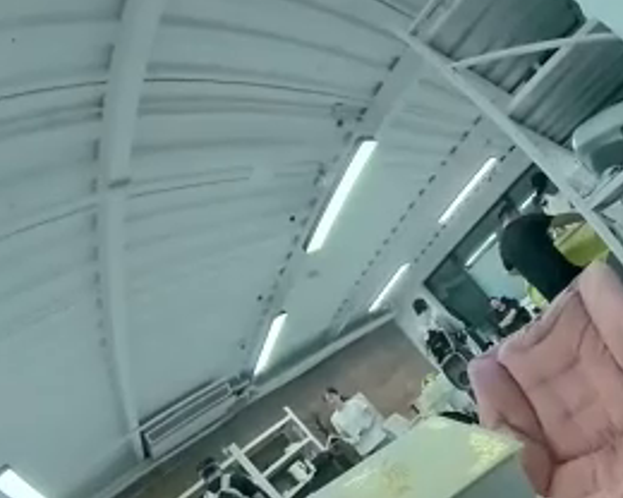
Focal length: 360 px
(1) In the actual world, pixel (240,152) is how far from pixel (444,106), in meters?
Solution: 2.261
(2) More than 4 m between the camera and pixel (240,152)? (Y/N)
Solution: N
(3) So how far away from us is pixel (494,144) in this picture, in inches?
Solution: 189.4
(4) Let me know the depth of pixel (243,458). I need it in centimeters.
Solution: 456.3
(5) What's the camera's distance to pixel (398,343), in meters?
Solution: 5.574
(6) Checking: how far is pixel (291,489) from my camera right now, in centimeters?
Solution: 442.4
